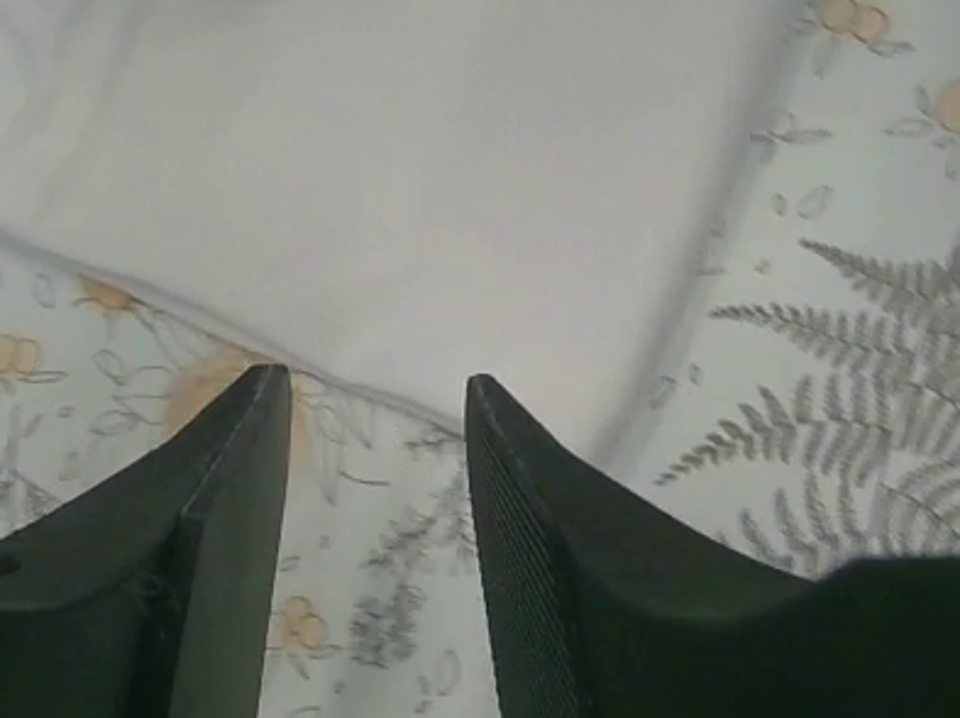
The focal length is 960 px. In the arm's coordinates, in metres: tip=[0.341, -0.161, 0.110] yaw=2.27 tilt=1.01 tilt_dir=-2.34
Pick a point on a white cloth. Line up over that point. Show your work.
White cloth: at (367, 59)
Going straight down, the gripper lands at: (437, 392)
Error right in the picture ≈ -0.018 m
Error up in the picture ≈ 0.087 m
Picture right, in the arm's axes = (cos(yaw), sin(yaw)) = (cos(2.27), sin(2.27)) = (-0.644, 0.765)
Picture up, in the arm's axes = (-sin(yaw), cos(yaw)) = (-0.765, -0.644)
Move = error right × picture right + error up × picture up = -0.018 × (-0.644, 0.765) + 0.087 × (-0.765, -0.644) = (-0.055, -0.070) m
New position = tip + move = (0.341, -0.161) + (-0.055, -0.070) = (0.286, -0.231) m
Length of the move = √((-0.055)² + (-0.070)²) = 0.089 m
Lined up to begin with (within 0.02 m)? 0.089 ≥ 0.02, so no
